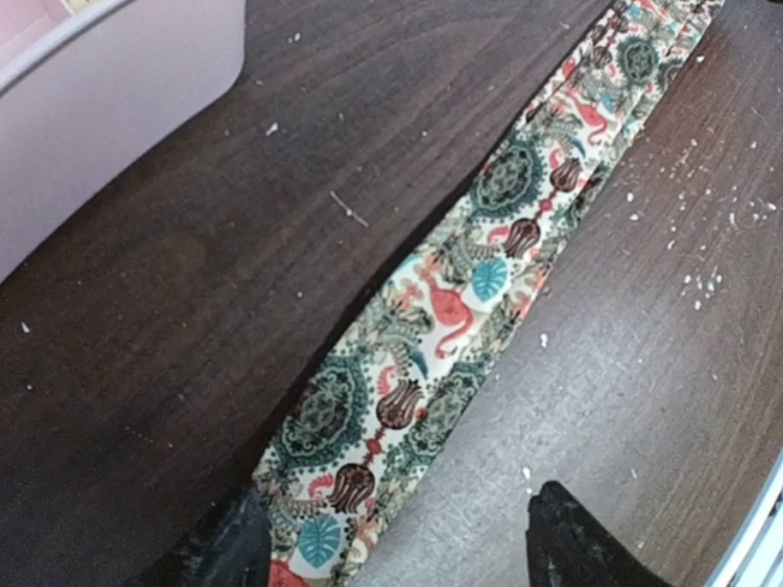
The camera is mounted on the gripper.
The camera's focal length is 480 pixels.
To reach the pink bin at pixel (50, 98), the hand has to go left.
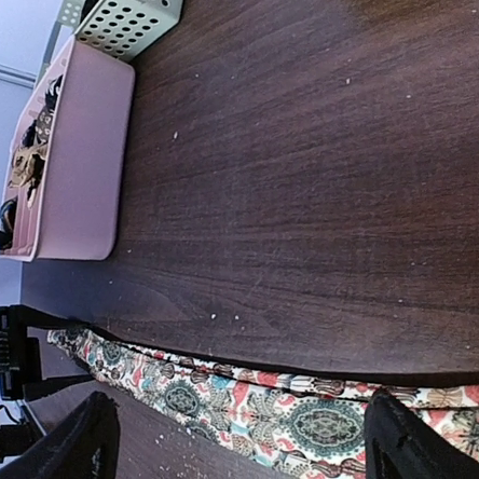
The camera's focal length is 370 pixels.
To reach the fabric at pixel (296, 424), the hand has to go right.
